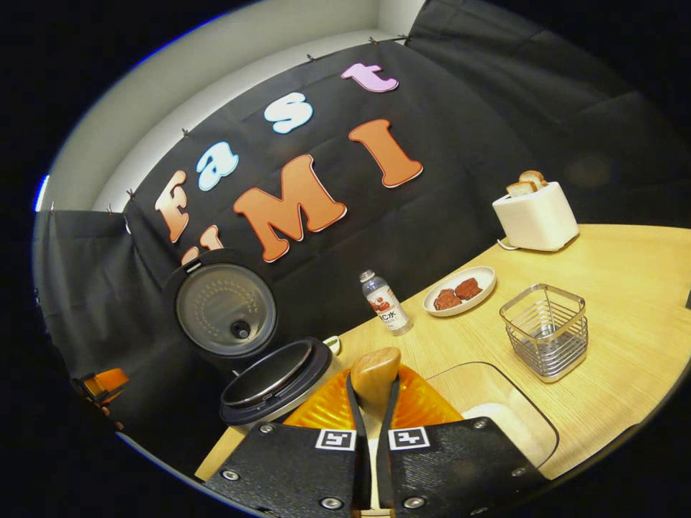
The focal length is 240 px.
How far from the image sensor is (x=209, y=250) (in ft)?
2.826

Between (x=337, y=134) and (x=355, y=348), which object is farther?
(x=337, y=134)

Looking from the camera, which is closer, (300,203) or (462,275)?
(462,275)

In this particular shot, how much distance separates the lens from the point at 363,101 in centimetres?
72.1

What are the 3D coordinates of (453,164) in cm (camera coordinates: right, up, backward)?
(39.0, 40.3, -72.1)

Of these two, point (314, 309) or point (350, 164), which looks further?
point (314, 309)

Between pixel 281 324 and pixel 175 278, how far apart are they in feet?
0.768

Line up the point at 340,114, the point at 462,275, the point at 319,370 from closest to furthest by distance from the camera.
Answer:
the point at 319,370 < the point at 462,275 < the point at 340,114

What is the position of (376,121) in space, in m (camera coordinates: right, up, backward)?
(0.100, 0.598, -0.731)

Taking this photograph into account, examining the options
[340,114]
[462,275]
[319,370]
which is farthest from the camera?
[340,114]

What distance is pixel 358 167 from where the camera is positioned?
76.7 cm

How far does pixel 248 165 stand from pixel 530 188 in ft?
3.103

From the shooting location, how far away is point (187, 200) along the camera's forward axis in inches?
33.46

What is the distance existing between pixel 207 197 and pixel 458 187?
1.013 meters

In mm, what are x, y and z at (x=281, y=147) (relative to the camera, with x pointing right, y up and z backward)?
(-258, 486, -779)

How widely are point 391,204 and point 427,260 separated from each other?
258 millimetres

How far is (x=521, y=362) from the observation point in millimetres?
231

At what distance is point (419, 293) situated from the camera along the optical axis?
0.791 metres

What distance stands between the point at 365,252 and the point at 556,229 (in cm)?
61.1

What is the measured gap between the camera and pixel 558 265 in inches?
13.84

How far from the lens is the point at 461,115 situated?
0.672 meters

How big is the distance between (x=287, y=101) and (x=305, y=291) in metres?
0.914

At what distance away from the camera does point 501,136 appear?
25.87 inches
